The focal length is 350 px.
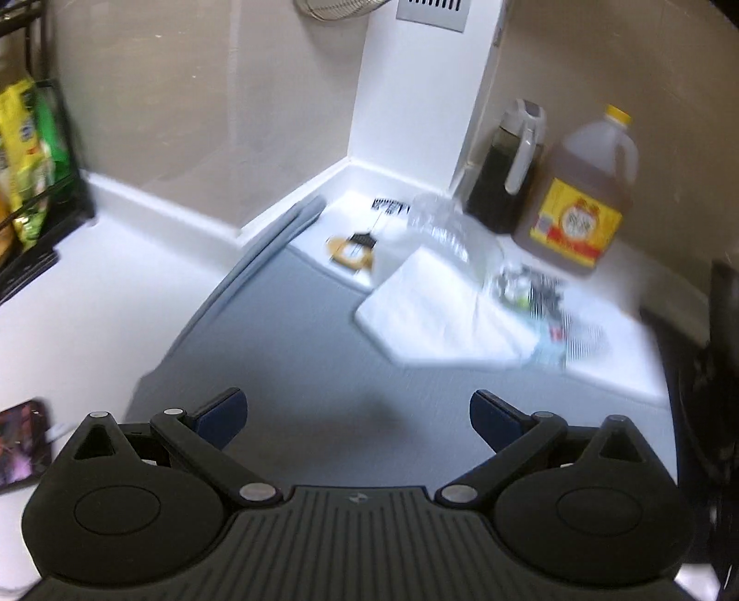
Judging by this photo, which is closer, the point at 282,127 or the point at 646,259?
the point at 282,127

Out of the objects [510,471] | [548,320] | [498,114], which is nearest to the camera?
[510,471]

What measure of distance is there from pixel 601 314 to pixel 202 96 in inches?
18.88

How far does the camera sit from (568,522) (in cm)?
4.4

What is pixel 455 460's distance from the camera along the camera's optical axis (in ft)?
0.730

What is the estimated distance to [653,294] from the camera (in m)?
0.444

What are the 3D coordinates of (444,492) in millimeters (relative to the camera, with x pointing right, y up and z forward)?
(16, -36, 59)

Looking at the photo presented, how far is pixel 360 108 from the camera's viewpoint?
37.5cm

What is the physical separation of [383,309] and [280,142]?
181 mm

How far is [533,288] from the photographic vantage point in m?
0.367

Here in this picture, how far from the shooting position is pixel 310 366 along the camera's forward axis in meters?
0.260

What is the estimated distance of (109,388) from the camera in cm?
22.4

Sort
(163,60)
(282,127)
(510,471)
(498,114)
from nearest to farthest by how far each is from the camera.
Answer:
(510,471) < (163,60) < (282,127) < (498,114)

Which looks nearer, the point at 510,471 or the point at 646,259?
the point at 510,471

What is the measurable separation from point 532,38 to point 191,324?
55.0 cm

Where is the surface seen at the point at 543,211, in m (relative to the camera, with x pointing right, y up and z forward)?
(0.241, 0.128, 0.396)

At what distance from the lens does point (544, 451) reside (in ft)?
0.237

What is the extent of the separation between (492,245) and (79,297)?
454mm

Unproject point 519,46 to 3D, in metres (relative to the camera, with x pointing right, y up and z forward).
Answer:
(0.224, 0.370, 0.341)

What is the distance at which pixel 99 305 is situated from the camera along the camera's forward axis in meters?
0.277

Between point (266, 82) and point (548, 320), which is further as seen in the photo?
point (548, 320)

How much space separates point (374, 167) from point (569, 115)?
0.308 meters

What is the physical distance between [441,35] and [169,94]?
0.283 metres
